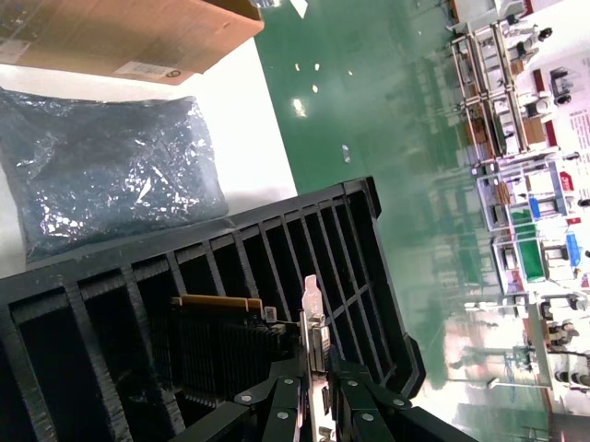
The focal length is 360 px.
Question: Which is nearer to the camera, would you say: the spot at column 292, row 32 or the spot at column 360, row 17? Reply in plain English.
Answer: Pretty sure it's the spot at column 292, row 32.

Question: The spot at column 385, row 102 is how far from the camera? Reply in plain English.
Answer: Depth: 10.7 ft.

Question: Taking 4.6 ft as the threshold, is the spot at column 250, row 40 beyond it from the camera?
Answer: No.

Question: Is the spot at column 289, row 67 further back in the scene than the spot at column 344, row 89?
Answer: No.

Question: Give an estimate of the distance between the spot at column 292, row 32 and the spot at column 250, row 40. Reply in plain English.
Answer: My estimate is 5.7 ft.

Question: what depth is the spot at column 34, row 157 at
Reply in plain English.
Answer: Roughly 1.1 ft from the viewpoint.

